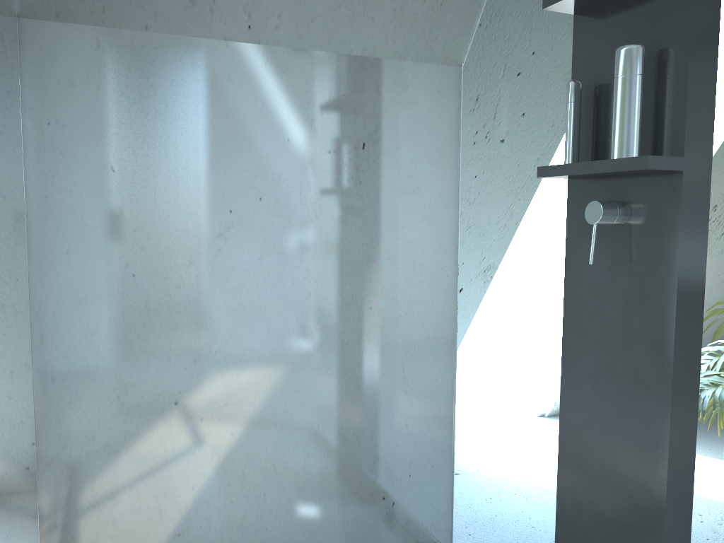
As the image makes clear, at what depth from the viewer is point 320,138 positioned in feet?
4.84

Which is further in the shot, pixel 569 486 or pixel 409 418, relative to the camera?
pixel 409 418

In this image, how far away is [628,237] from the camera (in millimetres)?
1033

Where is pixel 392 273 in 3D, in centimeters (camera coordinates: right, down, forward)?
(8, 1, 158)

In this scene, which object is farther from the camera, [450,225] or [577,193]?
[450,225]

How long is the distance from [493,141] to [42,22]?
0.99m

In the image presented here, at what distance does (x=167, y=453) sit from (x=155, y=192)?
58 centimetres

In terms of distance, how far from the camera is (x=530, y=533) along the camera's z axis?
1396 millimetres

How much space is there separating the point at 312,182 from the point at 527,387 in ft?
2.23

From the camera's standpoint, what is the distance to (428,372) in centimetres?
164

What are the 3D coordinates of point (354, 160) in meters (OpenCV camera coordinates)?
(-0.02, -0.27, 1.51)

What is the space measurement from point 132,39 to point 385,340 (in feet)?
2.93

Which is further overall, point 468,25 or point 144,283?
point 468,25

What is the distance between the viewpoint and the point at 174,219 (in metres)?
1.36

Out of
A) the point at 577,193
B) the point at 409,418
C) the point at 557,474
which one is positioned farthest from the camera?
the point at 409,418

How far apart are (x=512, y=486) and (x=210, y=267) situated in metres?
0.86

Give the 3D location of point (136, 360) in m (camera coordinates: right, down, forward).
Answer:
(-0.49, 0.19, 1.36)

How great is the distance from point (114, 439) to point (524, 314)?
937mm

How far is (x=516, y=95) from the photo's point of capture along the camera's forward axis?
1.40 metres

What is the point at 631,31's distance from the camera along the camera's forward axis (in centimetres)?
101

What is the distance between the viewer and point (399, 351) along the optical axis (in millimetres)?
1605

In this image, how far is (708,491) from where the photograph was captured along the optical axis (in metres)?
0.98

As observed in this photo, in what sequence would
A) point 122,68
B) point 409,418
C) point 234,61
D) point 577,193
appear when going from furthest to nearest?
point 409,418, point 234,61, point 122,68, point 577,193
